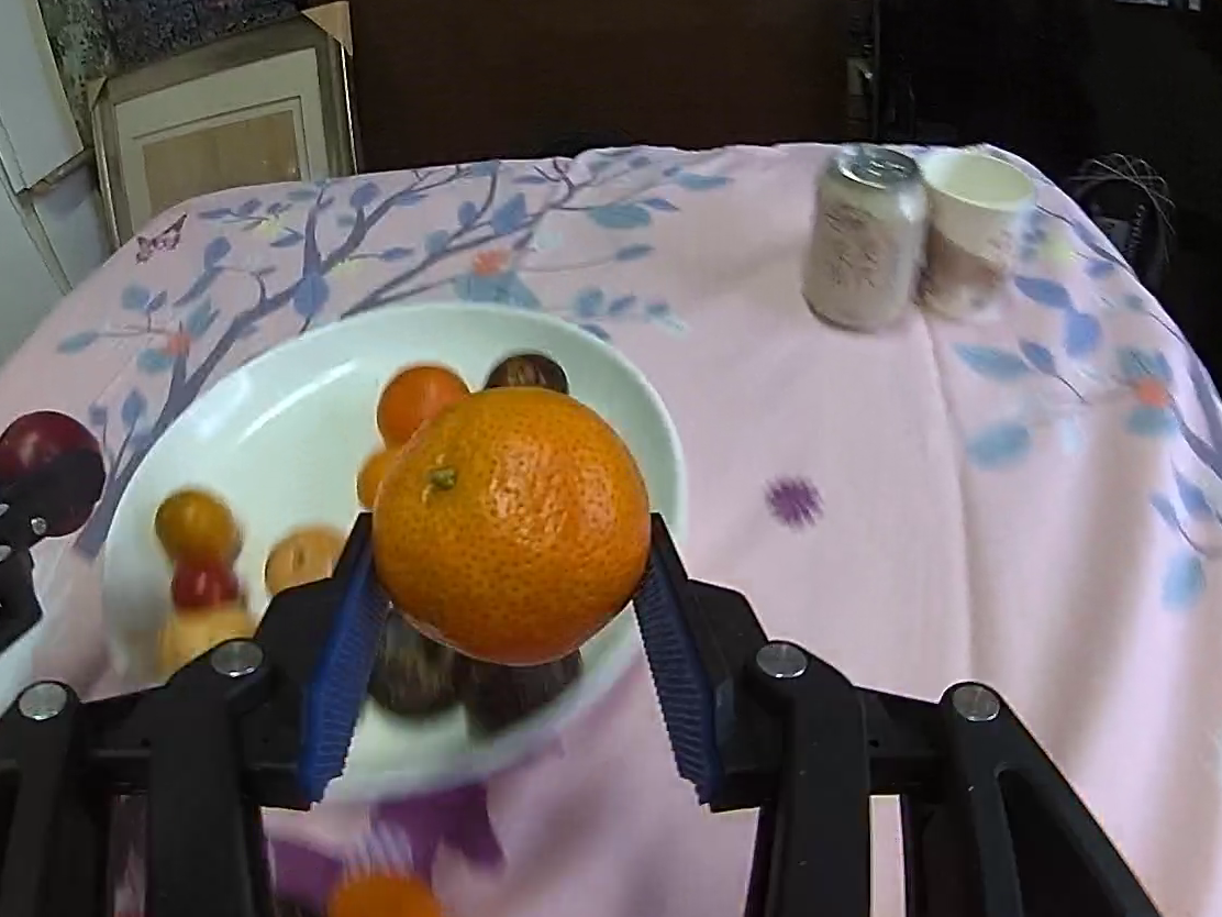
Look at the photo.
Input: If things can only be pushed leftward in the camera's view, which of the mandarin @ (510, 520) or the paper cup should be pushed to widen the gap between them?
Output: the mandarin
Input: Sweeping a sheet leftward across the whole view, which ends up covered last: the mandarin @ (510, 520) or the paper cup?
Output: the mandarin
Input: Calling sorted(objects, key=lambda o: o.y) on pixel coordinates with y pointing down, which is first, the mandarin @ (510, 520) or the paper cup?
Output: the paper cup
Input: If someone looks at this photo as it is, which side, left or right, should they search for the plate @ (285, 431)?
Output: left
